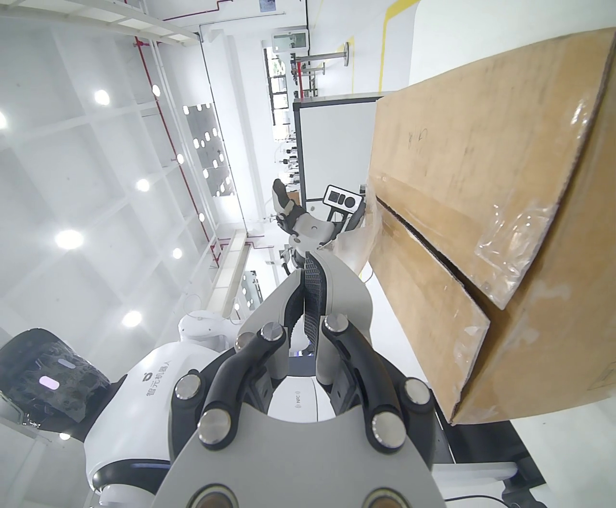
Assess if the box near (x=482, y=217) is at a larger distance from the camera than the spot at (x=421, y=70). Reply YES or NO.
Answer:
NO
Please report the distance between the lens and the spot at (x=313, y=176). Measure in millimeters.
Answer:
937
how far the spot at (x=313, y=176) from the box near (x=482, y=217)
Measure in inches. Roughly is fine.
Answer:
33
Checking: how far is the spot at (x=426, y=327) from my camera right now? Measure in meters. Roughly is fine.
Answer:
0.22
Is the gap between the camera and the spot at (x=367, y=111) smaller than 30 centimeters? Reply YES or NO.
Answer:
NO
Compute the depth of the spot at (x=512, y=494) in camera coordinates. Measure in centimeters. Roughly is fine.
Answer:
53
